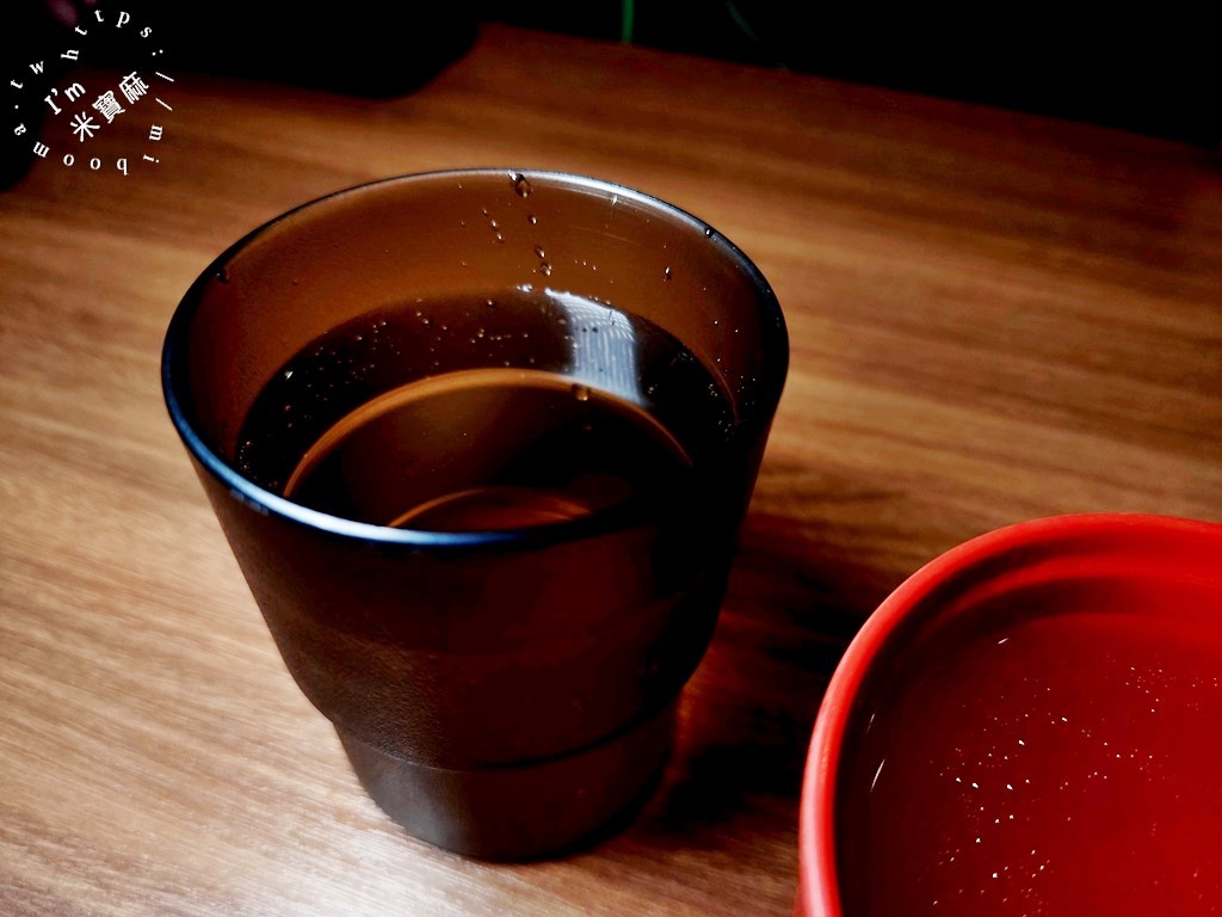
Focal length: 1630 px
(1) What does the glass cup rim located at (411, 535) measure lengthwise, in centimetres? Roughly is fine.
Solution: About 8cm
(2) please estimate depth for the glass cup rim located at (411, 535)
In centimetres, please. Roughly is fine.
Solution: About 20cm
